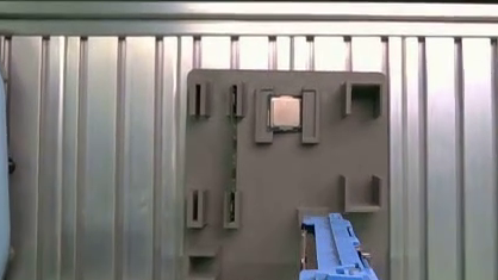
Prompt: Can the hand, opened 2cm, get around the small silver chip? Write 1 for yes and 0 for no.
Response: 0

